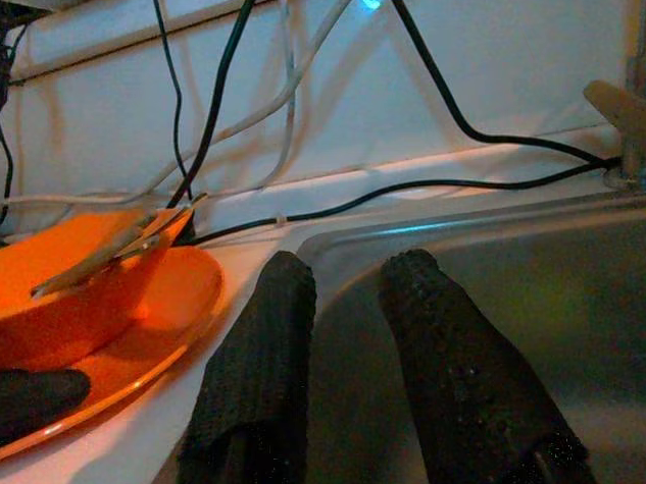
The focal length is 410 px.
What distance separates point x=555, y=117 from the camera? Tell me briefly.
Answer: Somewhere near 33 cm.
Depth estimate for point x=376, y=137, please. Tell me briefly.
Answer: 37 cm.
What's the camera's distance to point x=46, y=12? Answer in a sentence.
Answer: I'd say 37 cm.
